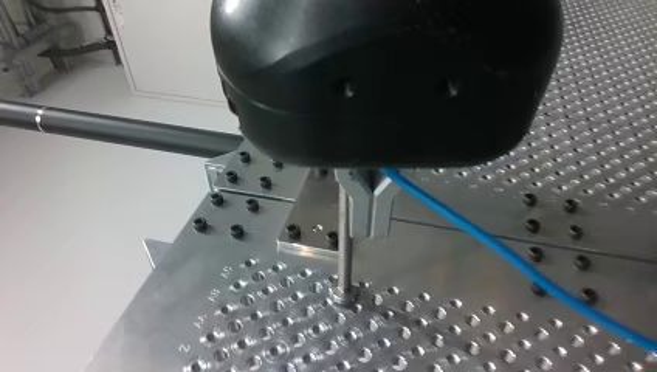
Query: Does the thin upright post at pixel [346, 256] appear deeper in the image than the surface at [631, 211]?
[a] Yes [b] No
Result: [b] No
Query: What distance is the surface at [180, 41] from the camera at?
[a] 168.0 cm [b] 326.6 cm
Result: [a] 168.0 cm
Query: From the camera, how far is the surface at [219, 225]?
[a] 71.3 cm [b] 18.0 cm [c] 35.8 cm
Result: [c] 35.8 cm
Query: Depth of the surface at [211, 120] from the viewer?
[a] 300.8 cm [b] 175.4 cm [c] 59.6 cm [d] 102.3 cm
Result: [b] 175.4 cm
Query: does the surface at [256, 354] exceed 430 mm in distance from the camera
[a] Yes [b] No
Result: [b] No
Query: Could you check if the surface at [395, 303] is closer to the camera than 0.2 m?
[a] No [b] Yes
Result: [a] No
